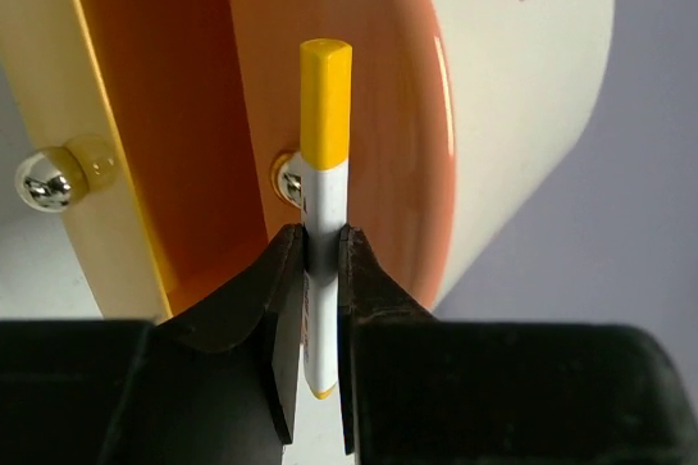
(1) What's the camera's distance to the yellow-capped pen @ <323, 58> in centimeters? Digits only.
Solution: 10.9
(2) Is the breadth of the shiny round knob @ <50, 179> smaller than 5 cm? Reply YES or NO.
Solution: YES
